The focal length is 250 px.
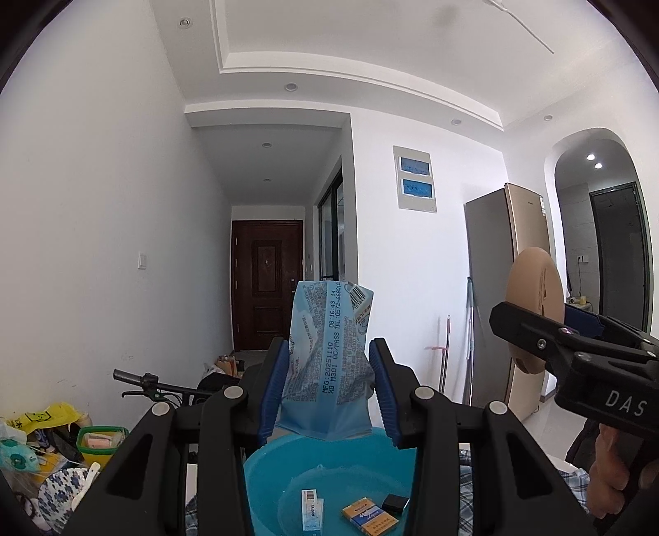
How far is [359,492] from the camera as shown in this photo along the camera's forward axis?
34.8 centimetres

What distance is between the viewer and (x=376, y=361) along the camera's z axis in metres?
0.097

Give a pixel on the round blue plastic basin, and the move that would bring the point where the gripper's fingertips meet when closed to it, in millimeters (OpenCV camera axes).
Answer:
(268, 466), offset (-107, 296, 217)

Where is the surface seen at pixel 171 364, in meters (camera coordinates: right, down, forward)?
(-1.055, 0.575, 1.383)

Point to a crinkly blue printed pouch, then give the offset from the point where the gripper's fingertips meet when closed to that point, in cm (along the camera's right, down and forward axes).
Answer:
[328,363], offset (0.0, -0.2, -3.7)

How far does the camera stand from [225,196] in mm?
3309

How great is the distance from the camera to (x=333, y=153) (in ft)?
6.999

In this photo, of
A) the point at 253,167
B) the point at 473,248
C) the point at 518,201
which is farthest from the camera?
the point at 253,167

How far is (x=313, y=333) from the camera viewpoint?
0.334 ft

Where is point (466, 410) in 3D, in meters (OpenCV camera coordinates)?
(0.045, 0.042, 0.065)

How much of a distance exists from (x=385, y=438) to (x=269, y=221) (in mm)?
4077

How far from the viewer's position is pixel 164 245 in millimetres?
1370

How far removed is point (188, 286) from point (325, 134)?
1.755m

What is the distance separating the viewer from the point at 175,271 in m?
1.591

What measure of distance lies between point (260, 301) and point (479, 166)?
11.893ft

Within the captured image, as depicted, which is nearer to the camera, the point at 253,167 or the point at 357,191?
the point at 357,191

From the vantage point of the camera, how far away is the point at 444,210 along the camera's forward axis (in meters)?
1.715

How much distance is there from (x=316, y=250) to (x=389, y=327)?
195.2 centimetres

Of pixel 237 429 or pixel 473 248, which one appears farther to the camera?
pixel 473 248
